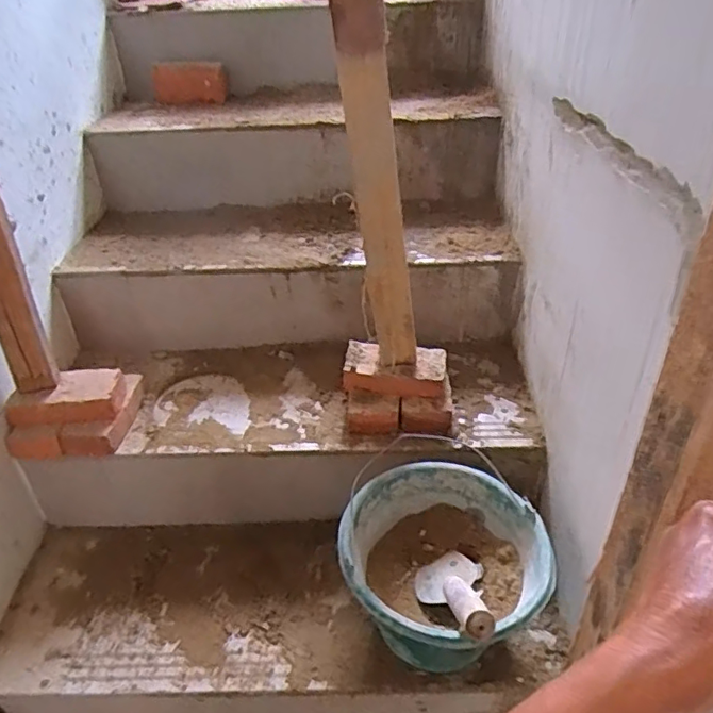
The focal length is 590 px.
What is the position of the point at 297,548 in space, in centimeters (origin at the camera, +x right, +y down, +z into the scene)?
(-9.5, 31.0, 95.9)

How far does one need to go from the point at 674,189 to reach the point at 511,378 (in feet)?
1.817

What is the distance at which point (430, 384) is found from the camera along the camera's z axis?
0.916 metres

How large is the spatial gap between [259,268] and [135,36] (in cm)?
60.8

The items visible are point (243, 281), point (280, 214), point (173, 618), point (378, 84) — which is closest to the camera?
point (378, 84)

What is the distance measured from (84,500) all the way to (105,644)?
0.224 metres

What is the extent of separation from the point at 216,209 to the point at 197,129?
0.153 m

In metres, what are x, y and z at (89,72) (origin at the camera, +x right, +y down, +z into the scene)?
(-0.506, -0.539, 1.128)

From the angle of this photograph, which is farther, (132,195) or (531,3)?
(132,195)

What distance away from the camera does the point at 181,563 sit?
938 millimetres

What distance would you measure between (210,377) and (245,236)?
276mm

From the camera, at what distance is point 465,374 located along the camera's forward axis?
1036 millimetres

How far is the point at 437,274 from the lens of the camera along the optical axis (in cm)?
101.9

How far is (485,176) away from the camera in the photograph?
1.194 metres

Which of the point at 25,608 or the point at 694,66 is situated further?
the point at 25,608

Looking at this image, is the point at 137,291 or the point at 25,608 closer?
the point at 25,608

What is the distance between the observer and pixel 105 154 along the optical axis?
1141mm

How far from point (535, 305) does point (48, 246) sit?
81.9cm

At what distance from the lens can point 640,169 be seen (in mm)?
586

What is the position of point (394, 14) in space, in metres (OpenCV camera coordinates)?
(0.079, -0.719, 1.248)

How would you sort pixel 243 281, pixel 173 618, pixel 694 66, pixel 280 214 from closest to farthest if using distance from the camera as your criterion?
pixel 694 66
pixel 173 618
pixel 243 281
pixel 280 214

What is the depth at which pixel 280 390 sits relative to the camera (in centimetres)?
102.0

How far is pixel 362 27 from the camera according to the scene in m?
0.636
